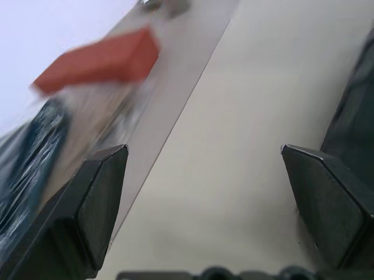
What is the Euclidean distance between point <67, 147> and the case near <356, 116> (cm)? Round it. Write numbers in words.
twenty-eight centimetres
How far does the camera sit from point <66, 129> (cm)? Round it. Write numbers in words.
twenty-eight centimetres
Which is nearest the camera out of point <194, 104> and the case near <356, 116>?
the case near <356, 116>
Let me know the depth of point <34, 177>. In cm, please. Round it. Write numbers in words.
twenty-three centimetres
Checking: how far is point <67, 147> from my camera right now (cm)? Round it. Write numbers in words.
twenty-seven centimetres
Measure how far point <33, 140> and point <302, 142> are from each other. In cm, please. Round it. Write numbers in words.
twenty-seven centimetres
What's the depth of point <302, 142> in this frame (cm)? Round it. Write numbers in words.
seventeen centimetres
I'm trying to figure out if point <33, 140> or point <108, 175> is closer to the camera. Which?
point <108, 175>
